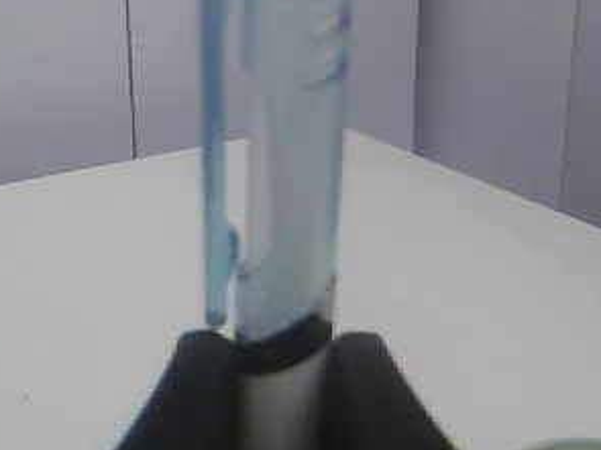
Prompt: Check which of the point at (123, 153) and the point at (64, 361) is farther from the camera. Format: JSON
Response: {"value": "point at (123, 153)"}

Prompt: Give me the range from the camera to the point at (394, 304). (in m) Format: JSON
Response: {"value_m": 0.691}

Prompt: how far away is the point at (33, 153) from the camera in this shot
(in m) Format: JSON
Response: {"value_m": 1.024}

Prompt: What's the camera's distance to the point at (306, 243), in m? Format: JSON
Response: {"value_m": 0.104}

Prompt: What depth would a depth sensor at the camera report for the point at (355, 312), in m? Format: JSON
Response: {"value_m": 0.681}

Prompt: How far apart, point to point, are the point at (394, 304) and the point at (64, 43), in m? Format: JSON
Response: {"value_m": 0.492}

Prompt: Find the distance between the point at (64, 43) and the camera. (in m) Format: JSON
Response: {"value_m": 0.998}

